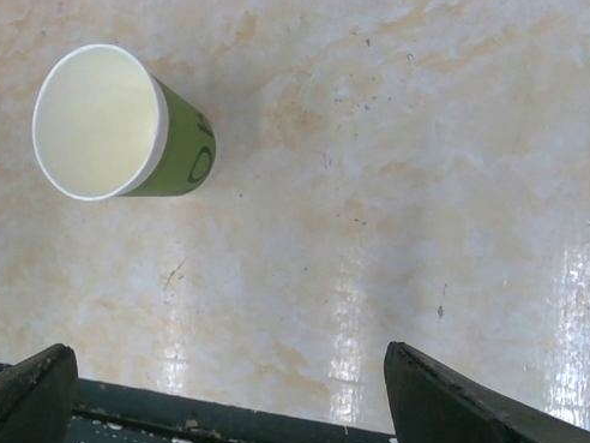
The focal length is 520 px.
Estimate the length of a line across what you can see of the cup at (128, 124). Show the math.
Physical span ≈ 8.4 cm
Endpoints: (69, 195), (162, 84)
Apparent span = √((162 - 69)² + (195 - 84)²) = 145 px
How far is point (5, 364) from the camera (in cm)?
48.0
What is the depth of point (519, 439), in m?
0.081
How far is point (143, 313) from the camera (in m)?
0.417
